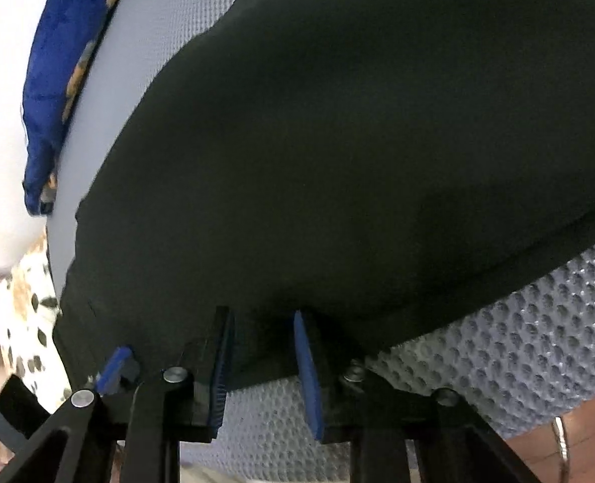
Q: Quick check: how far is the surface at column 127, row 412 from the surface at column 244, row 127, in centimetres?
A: The segment joining the surface at column 127, row 412 and the surface at column 244, row 127 has a length of 12.2 centimeters.
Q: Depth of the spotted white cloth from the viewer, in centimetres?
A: In this image, the depth of the spotted white cloth is roughly 57.6 centimeters.
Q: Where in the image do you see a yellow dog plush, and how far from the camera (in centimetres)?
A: There isn't a yellow dog plush in this view.
